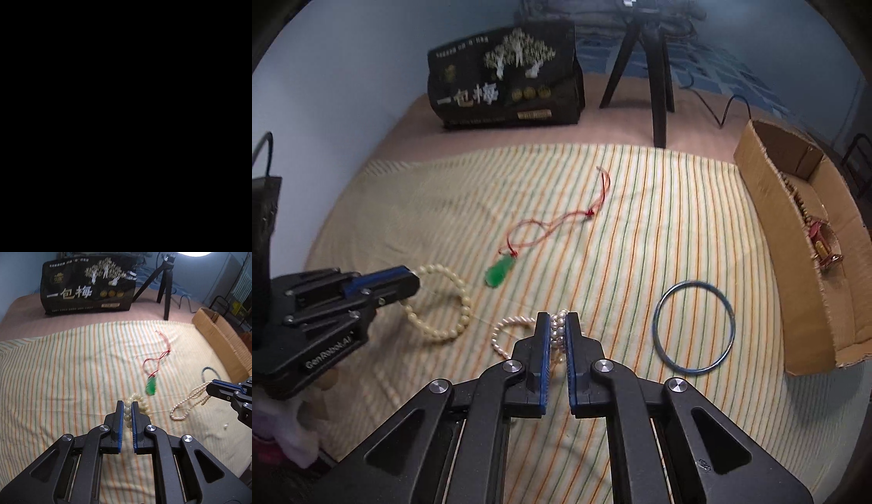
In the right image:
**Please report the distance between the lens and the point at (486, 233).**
216 mm

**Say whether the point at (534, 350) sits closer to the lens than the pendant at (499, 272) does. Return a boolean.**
true

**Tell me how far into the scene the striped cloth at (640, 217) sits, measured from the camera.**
199 mm

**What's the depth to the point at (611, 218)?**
203 mm

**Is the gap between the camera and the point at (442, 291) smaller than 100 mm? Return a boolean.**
false

